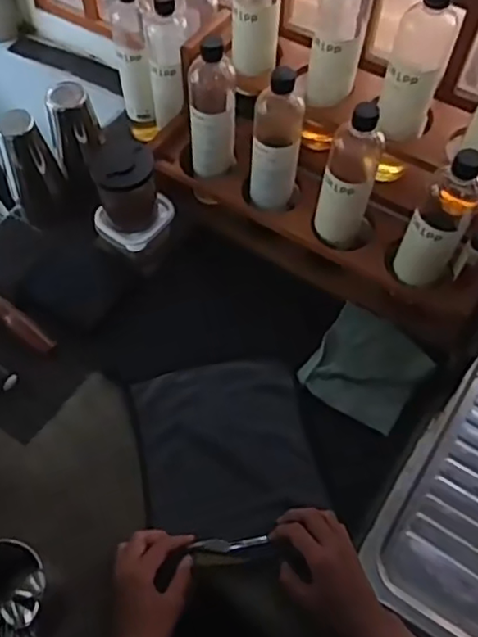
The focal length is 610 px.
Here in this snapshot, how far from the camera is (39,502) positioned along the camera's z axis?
0.767 m

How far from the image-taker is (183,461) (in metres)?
0.816

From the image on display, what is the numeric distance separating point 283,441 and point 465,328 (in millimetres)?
290

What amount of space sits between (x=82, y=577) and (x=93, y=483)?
0.115 m

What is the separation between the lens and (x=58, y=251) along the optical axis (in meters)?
0.978

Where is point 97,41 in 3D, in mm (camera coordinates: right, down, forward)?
(-285, -557, 1206)

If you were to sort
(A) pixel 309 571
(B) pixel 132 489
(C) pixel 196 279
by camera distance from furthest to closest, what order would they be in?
1. (C) pixel 196 279
2. (B) pixel 132 489
3. (A) pixel 309 571

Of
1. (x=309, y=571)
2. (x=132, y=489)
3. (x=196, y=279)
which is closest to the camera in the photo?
(x=309, y=571)

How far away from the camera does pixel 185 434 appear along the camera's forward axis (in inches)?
32.68

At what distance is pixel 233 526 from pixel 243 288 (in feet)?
1.310

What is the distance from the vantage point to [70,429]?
0.823 m

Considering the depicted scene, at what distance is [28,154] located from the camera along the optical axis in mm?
906

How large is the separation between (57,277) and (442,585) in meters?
0.695

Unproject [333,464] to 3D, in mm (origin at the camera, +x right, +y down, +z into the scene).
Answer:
(124, 194, 810)

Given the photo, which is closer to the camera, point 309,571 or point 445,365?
point 309,571

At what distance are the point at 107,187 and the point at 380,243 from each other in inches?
15.43

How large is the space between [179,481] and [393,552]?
286 mm

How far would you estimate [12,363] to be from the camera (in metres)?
0.863

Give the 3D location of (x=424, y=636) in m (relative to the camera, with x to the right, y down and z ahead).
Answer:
(0.217, 0.376, 0.728)

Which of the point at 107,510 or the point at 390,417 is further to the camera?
the point at 390,417

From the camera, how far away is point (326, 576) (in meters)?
0.690

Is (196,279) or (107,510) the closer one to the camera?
(107,510)

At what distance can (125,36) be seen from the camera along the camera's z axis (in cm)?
108.5
